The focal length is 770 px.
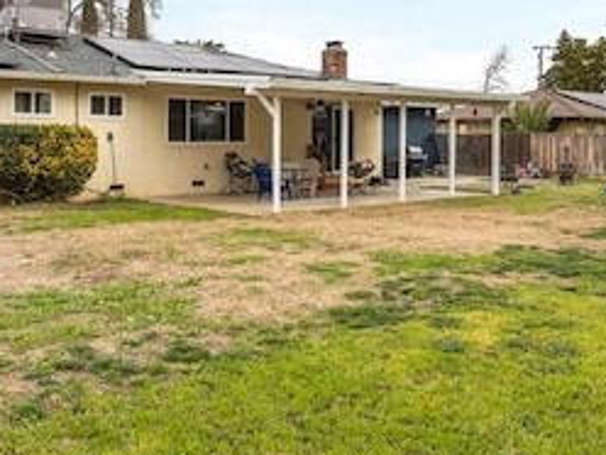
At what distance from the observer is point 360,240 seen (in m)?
9.89

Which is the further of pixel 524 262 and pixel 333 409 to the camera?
pixel 524 262

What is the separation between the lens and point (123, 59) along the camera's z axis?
1557 centimetres

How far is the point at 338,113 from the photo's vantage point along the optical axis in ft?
62.2

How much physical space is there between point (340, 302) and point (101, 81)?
370 inches

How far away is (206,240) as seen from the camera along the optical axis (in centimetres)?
970

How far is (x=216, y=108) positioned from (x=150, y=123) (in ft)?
5.26

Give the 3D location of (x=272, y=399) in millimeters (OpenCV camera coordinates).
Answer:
(-151, 850, 4029)

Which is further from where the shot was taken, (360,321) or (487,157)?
(487,157)

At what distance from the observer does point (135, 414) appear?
3.85m

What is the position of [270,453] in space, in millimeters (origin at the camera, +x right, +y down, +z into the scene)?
(-136, 937, 3400)

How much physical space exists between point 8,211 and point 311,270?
6814mm

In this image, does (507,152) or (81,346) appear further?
(507,152)

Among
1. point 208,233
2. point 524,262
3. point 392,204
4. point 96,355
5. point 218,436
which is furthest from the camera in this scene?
point 392,204

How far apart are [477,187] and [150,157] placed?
8.24 metres

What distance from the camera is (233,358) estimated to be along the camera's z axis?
4.76 meters

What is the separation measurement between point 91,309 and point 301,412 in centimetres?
271

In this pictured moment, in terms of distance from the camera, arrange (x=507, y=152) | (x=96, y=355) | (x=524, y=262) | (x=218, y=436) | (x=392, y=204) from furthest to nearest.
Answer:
(x=507, y=152) > (x=392, y=204) > (x=524, y=262) > (x=96, y=355) > (x=218, y=436)

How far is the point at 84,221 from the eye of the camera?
11.4 meters

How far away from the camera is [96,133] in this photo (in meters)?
14.6

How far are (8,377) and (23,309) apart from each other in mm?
1706

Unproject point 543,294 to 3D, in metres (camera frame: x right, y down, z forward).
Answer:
(2.05, 0.55, 6.58)

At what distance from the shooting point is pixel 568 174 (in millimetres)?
20441
